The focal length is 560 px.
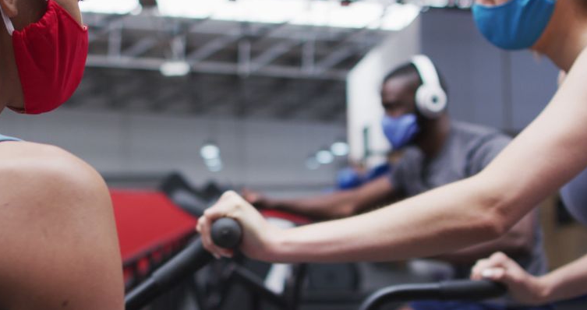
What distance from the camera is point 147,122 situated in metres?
18.0

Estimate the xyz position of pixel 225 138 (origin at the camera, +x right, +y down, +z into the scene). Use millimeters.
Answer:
(-2266, -555, 18526)

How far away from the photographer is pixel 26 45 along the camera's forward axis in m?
0.74

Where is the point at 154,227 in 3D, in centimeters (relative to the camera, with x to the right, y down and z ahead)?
(-203, 105, 803)

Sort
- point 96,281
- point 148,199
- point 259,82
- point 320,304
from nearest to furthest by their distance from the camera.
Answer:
point 96,281, point 320,304, point 148,199, point 259,82

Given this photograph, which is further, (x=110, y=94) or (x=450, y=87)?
(x=110, y=94)

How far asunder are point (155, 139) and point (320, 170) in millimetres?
5607

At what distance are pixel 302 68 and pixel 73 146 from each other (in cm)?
745

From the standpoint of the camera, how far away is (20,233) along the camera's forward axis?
0.50 m

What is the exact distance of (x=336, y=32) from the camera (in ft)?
41.5

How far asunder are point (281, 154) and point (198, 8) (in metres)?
9.22

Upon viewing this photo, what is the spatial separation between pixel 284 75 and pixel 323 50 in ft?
4.22

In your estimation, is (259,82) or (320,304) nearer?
(320,304)

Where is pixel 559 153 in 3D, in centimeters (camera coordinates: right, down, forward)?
(39, 0, 86)

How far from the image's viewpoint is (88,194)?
0.54 metres

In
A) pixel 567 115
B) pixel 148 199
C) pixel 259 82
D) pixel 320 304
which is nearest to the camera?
pixel 567 115

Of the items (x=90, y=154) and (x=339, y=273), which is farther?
(x=90, y=154)

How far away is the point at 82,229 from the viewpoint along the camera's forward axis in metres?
0.53

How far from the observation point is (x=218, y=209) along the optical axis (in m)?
0.94

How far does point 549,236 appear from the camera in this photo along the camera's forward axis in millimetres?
6991

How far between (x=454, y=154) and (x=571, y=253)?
5.75m

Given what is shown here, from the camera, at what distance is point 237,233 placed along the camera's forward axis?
2.99ft

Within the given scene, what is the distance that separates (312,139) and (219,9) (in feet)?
30.5
